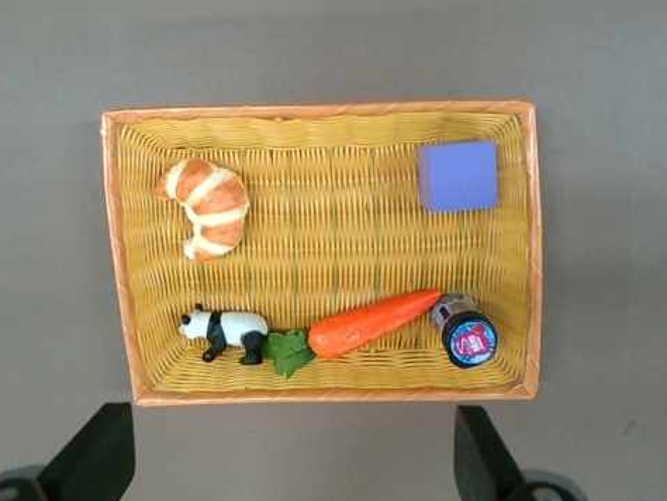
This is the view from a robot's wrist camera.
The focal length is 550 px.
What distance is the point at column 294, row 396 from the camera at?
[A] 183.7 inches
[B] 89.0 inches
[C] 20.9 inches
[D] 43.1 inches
C
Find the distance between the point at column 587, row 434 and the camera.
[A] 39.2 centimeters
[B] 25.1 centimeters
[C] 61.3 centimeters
C
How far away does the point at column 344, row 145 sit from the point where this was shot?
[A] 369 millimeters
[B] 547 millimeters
B
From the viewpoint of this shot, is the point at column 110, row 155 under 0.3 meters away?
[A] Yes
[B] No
B
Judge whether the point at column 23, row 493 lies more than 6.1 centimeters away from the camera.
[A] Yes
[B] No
A
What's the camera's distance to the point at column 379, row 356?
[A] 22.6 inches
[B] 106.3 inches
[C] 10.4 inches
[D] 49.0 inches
A
